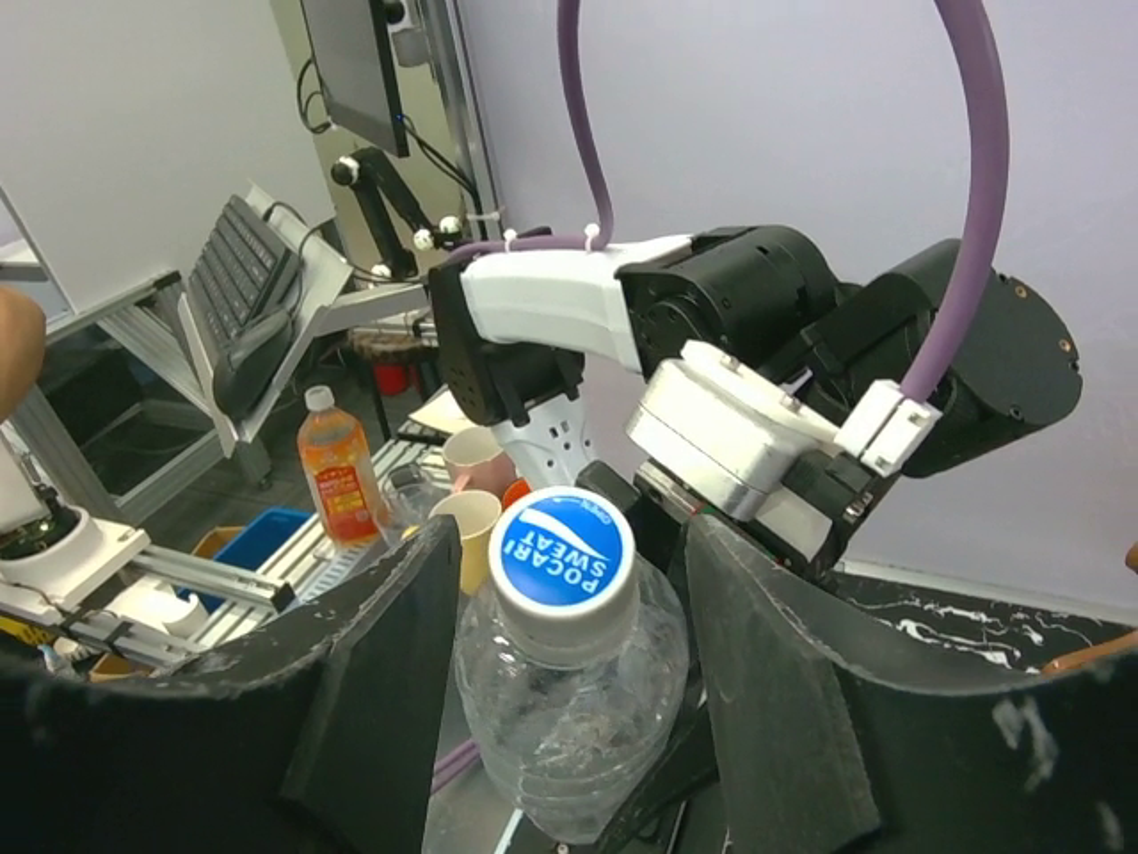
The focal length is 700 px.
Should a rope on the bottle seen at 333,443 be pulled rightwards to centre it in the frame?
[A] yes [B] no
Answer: A
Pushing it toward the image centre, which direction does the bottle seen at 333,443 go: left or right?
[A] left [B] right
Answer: B
